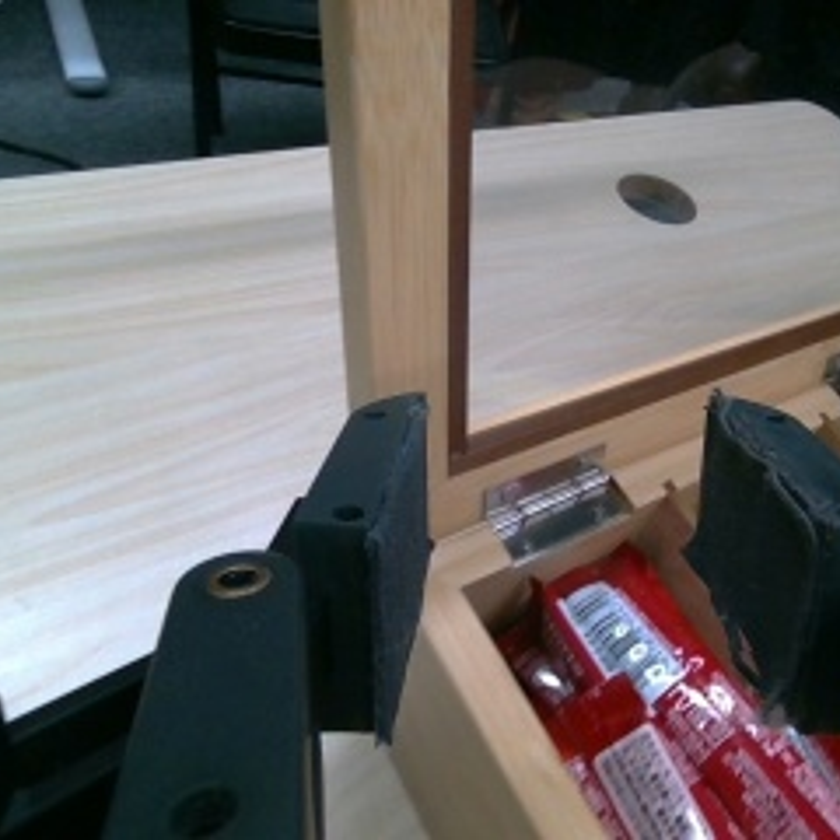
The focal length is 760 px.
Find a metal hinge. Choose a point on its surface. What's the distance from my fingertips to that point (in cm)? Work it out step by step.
Where the fingertips would meet: at (568, 470), depth ~ 11.4 cm
Metal hinge: at (558, 502), depth ~ 19.3 cm
Ahead = object depth - fingertip depth = 19.3 - 11.4 = 7.9 cm
Right of the fingertips ~ 0.4 cm
Down from the fingertips ~ 1.3 cm
Distance = sqrt(ahead**2 + right**2 + down**2) = sqrt(7.9**2 + 0.4**2 + 1.3**2) = 8.0 cm
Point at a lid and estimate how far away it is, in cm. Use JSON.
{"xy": [649, 211], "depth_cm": 18.4}
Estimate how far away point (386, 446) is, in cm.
9.1
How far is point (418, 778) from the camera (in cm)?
19.7
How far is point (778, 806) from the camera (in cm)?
15.8
